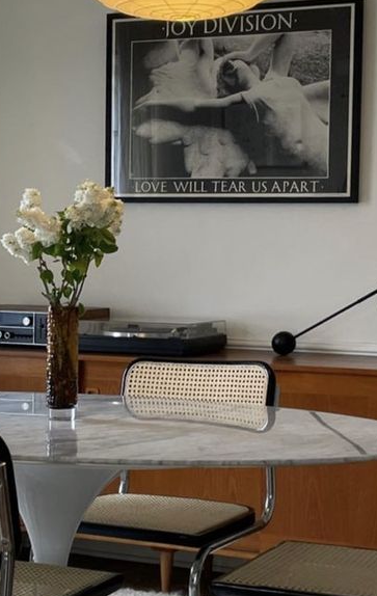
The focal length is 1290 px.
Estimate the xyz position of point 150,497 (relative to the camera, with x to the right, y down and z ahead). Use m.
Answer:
(-0.10, 0.53, 3.42)

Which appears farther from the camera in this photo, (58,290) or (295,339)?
(295,339)

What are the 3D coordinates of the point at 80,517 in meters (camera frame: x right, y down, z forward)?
(-0.24, 0.50, 2.90)

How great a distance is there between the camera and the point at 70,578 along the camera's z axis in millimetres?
2529

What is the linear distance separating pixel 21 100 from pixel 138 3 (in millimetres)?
2068

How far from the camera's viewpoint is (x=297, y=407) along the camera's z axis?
13.5 ft

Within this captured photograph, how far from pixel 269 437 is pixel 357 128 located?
2.08 m

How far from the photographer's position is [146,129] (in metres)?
4.74

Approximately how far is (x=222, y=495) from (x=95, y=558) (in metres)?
0.89

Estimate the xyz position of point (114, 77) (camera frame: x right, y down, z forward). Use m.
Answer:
(-0.27, -0.82, 4.79)

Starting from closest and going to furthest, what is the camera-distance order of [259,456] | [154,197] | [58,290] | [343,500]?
[259,456], [58,290], [343,500], [154,197]

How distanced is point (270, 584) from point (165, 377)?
1.16 m

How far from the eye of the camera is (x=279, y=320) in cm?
460

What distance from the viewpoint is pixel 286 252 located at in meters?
4.59

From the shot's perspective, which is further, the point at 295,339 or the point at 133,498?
the point at 295,339

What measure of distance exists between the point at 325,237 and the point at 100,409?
170 cm

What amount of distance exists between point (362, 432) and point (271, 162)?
199 cm

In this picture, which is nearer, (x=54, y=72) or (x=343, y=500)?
(x=343, y=500)

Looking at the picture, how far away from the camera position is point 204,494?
13.8ft

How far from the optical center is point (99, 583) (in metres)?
2.51

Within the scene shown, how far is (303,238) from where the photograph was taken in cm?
456

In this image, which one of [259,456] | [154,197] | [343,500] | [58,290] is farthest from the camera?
[154,197]

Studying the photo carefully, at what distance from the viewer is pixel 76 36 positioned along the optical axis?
16.1ft
